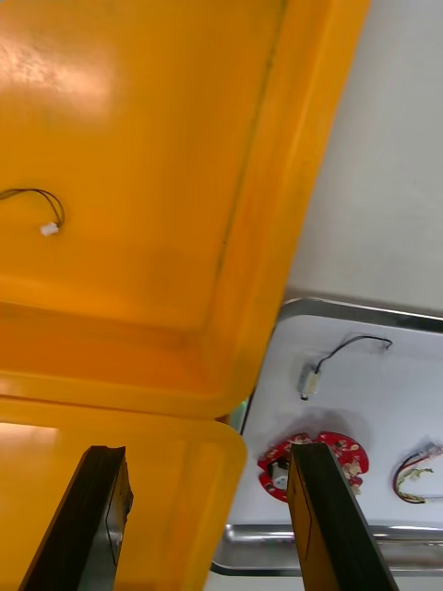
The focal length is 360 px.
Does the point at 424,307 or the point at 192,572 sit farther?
the point at 424,307

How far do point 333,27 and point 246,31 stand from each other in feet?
0.228

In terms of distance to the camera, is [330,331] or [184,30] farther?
[330,331]

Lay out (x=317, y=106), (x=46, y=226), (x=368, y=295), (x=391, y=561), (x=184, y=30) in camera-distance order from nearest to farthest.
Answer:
1. (x=317, y=106)
2. (x=184, y=30)
3. (x=46, y=226)
4. (x=368, y=295)
5. (x=391, y=561)

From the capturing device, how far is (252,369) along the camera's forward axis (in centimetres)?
19.3

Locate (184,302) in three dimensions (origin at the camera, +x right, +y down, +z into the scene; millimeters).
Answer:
(-19, 11, 247)

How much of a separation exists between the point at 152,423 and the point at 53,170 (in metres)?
0.154

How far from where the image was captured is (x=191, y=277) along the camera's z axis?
0.241 metres

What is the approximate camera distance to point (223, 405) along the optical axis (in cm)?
19.9

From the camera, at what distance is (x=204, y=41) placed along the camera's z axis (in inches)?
7.73

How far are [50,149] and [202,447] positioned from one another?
0.213 meters

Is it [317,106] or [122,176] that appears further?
[122,176]

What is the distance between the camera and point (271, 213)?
0.552 ft

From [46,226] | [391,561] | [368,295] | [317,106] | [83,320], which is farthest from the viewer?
[391,561]

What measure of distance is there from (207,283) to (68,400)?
0.360 feet

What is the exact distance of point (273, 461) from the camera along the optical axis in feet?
0.962

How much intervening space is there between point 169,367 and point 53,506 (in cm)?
18.6

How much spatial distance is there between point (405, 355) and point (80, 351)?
0.239 meters

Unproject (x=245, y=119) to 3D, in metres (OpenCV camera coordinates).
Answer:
(0.020, -0.098, 0.213)

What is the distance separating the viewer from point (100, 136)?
8.11 inches

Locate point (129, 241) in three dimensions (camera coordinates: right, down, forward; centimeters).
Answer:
(-5.2, -2.8, 22.8)

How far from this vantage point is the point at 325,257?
24.9cm

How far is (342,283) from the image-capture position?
0.844ft
